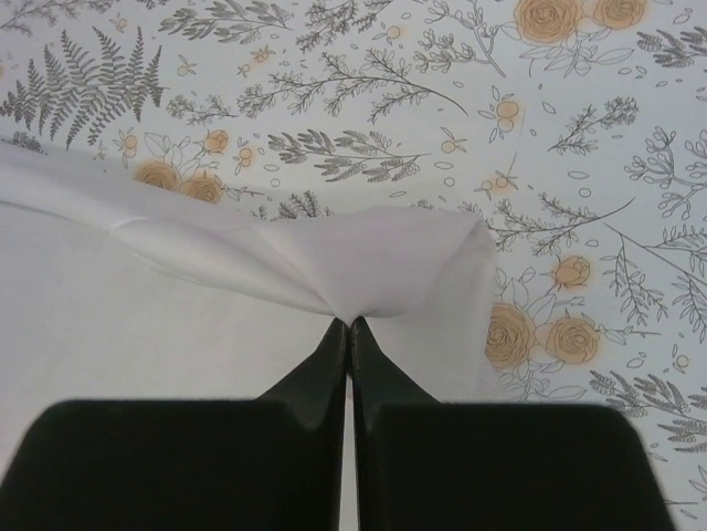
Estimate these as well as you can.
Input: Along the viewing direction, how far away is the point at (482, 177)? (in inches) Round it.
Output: About 11 inches from the camera.
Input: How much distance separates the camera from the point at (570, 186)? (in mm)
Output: That's 256 millimeters.
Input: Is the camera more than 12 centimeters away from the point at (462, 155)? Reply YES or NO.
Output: YES.
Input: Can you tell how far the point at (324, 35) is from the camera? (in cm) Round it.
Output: 30 centimeters, roughly.
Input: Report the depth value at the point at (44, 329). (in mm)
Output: I'd say 327 millimeters.
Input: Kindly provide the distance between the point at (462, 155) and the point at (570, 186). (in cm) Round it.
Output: It comes to 7 centimeters.
